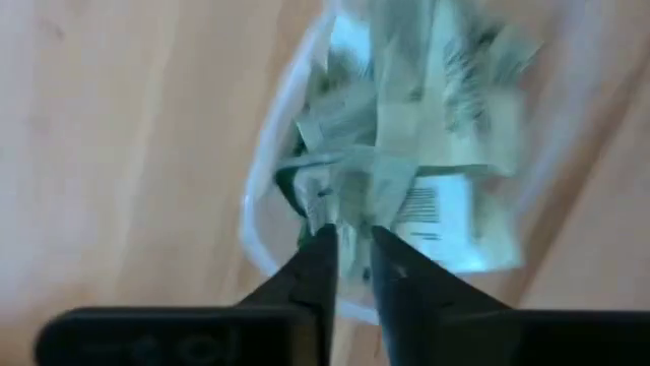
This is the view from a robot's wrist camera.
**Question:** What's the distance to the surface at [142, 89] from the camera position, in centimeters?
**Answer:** 15.2 cm.

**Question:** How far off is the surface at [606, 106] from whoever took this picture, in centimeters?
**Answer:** 15.1 cm.

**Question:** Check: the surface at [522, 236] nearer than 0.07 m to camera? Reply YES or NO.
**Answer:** NO.

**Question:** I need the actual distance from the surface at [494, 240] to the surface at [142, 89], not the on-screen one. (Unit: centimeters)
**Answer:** 16.6 cm.

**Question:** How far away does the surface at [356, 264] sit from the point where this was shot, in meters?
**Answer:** 0.116 m.

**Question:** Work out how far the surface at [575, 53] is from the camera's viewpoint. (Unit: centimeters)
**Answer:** 14.6 cm.

